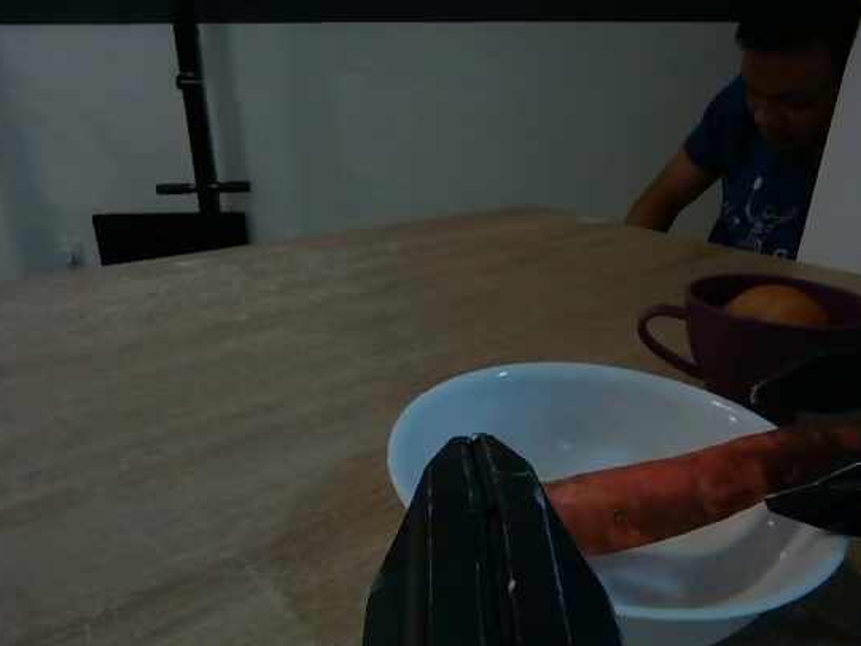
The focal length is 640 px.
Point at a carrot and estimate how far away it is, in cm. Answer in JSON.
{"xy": [623, 508], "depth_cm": 21.4}
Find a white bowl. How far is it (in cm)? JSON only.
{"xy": [683, 592], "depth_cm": 23.1}
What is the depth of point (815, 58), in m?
0.755
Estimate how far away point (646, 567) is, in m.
0.242
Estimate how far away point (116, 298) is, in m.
0.546
